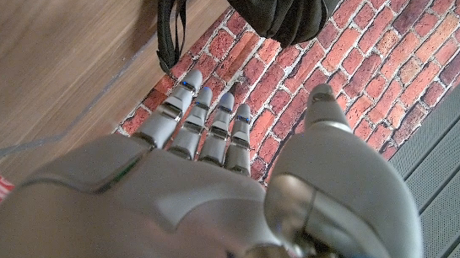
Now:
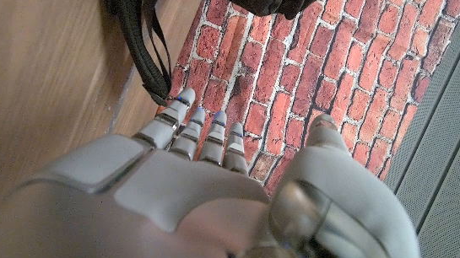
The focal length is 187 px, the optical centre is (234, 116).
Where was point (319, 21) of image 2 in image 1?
[318, 64]
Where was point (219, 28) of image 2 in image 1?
[234, 36]
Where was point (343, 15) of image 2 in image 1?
[340, 68]
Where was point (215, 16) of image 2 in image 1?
[234, 25]
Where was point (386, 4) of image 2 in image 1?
[377, 74]
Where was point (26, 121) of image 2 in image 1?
[71, 38]
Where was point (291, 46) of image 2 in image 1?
[289, 76]
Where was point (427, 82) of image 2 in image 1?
[393, 151]
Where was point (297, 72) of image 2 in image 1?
[287, 99]
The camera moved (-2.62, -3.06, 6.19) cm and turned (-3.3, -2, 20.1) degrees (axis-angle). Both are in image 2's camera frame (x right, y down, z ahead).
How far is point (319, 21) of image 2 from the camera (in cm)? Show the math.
Same point in image 1: (318, 64)
Lens distortion: small, but non-square pixels can throw off triangulation
Estimated depth ~ 60.2 cm
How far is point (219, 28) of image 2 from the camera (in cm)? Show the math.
Same point in image 1: (234, 36)
Lens distortion: small, but non-square pixels can throw off triangulation
Estimated depth ~ 54.9 cm
